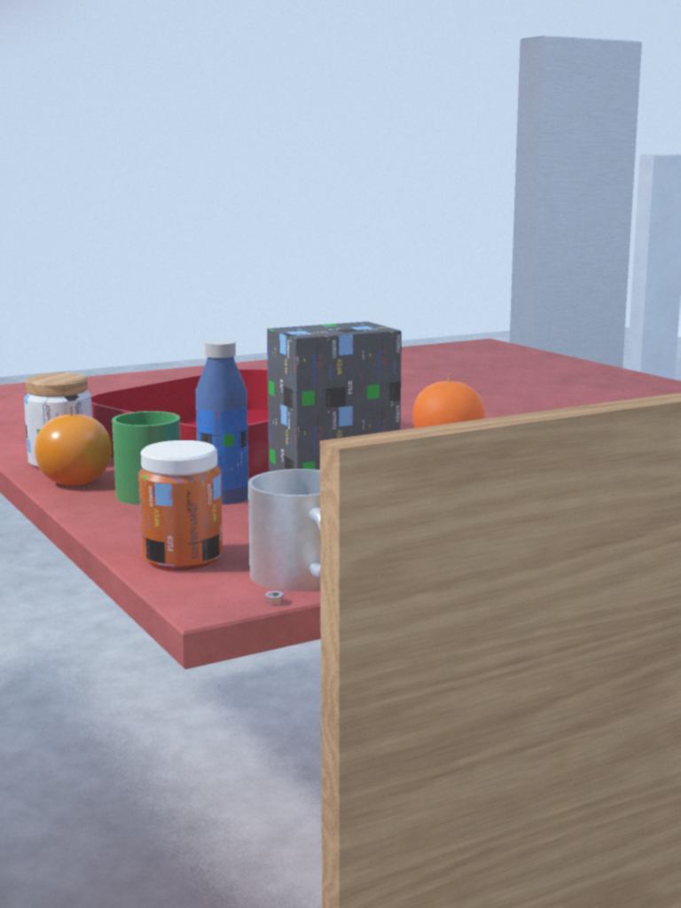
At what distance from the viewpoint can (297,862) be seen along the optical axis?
1778mm

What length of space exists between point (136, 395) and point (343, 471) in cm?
88.5

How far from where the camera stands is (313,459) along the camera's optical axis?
1.073 metres

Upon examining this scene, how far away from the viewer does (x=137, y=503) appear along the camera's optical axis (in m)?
1.165

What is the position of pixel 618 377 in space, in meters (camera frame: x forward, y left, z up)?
(1.814, -0.423, 0.117)

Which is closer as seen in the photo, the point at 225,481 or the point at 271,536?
the point at 271,536

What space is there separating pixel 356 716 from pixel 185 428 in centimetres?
65.3

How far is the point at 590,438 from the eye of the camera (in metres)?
0.682

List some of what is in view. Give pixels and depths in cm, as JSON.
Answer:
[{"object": "jar", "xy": [180, 504], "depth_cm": 96.4}, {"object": "nut", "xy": [274, 598], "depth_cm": 90.7}]

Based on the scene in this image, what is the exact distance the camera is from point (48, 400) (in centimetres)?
126.4

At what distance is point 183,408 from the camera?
151.0 centimetres

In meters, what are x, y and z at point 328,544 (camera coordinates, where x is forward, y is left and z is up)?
(0.622, 0.006, -0.047)

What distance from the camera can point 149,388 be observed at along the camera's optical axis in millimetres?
1463

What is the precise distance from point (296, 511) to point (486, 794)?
295 millimetres

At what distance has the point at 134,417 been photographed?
1202 mm

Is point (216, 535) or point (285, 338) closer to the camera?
point (216, 535)

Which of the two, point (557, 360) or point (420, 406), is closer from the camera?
point (420, 406)

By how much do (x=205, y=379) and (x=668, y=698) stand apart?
1.836 ft
